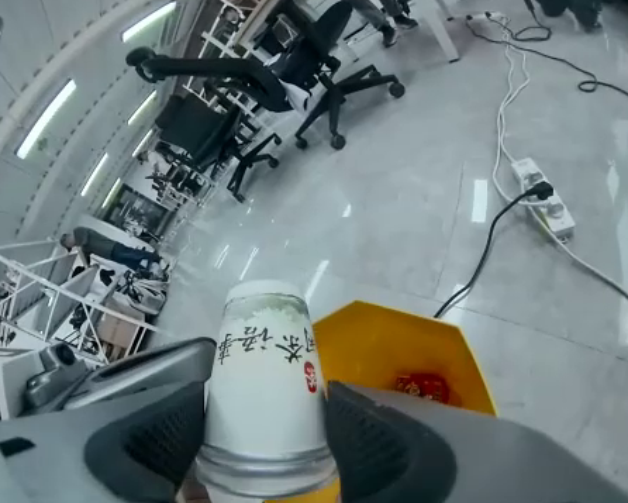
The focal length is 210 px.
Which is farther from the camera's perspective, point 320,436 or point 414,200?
point 414,200

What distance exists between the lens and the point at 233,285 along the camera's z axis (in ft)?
3.40

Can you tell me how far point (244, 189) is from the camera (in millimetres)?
1827

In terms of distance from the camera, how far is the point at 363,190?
756mm

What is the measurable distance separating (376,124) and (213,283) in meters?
1.24

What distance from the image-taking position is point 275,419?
66 mm

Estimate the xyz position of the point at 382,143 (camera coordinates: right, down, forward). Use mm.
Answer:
(284, -434, 838)

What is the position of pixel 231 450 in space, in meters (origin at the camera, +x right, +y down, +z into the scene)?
(-0.028, 0.075, 0.056)

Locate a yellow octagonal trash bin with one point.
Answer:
(406,343)

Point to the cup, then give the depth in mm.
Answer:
(265, 359), 83 mm

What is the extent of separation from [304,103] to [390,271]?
0.83 metres

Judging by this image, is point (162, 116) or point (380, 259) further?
point (162, 116)

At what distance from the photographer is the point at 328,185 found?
928 mm

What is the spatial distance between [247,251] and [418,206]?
85.9 cm

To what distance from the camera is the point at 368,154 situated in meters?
0.86

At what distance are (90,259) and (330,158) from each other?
3.55 m

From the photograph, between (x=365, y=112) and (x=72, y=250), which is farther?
(x=72, y=250)

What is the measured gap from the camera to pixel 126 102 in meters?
3.45

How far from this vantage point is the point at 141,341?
60.76 inches
